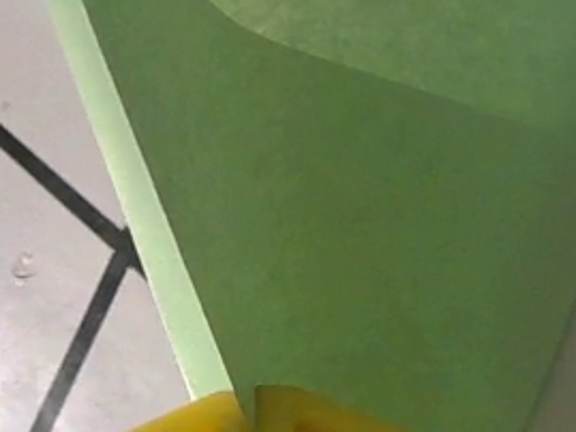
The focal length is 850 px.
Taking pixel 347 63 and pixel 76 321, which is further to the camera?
pixel 76 321

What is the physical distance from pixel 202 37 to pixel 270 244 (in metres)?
0.033

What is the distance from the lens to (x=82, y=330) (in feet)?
0.479

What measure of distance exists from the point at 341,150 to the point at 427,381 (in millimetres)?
31

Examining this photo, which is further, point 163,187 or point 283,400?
point 163,187

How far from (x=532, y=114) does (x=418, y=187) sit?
0.016 metres

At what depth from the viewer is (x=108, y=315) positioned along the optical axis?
143 millimetres

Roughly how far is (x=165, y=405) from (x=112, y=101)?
0.050 meters

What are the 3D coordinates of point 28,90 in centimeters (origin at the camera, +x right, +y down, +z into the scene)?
(-4.6, -2.2, 14.7)

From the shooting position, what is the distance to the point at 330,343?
114 millimetres

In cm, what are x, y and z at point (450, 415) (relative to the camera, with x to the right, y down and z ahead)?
(2.0, 2.4, 10.9)

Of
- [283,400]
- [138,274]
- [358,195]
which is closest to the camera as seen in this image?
[283,400]

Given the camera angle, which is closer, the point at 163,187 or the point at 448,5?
the point at 448,5

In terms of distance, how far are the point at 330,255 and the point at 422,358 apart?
0.017 metres

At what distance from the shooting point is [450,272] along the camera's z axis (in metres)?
0.107

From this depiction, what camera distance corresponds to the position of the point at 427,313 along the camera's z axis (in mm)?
108

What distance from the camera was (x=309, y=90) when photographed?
0.115 metres

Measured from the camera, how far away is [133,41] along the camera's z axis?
12.9cm

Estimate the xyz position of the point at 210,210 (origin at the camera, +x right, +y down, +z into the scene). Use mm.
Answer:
(-11, -1, 122)

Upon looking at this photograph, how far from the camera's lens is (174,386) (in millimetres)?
137

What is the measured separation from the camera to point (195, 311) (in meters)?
0.133

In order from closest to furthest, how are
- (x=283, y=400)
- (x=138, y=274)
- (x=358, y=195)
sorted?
(x=283, y=400) < (x=358, y=195) < (x=138, y=274)

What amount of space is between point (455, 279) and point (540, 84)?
26 mm
